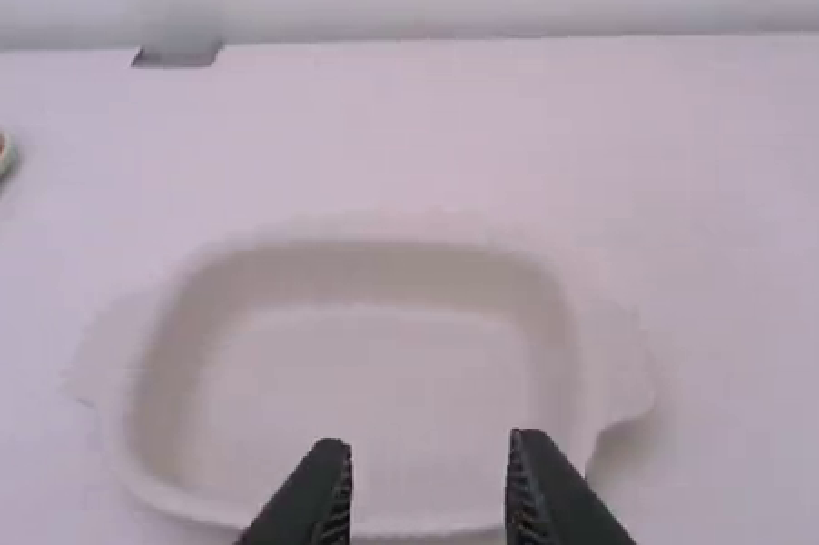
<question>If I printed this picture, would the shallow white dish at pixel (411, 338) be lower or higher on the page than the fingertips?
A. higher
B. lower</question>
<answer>A</answer>
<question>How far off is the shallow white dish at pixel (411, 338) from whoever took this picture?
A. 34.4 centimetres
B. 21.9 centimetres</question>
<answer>A</answer>
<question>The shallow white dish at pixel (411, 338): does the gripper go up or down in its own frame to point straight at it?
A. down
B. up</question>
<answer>A</answer>
